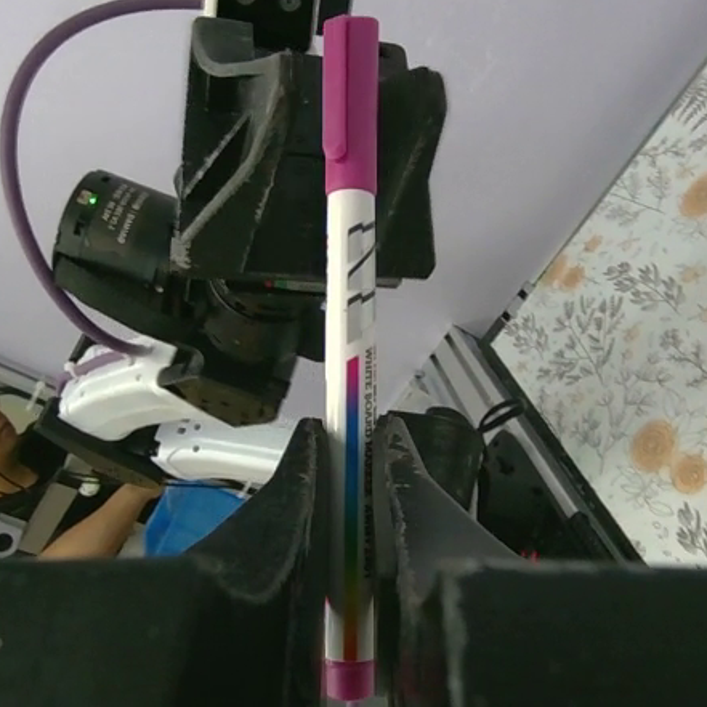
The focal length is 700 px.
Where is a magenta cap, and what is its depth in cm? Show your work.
Location: (348, 32)
Edges: (350, 16), (350, 188)
Size in pixels = 188 − 16 = 172 px
True size ≈ 3.6 cm
Depth = focal length × true size ÷ size in pixels = 700 × 3.6 ÷ 172 = 14.7 cm
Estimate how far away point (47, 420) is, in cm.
52.3
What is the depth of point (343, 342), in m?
0.14
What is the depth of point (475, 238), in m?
0.78
